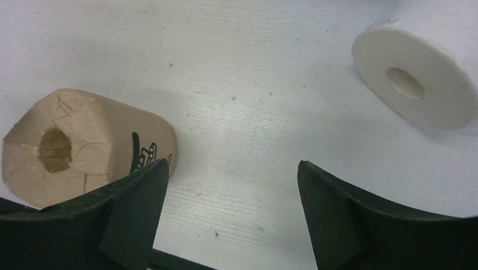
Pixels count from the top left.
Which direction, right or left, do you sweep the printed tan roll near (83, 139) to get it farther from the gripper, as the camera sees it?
left
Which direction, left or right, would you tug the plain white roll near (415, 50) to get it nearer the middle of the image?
left
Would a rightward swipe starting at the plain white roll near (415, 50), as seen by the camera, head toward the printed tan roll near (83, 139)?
no
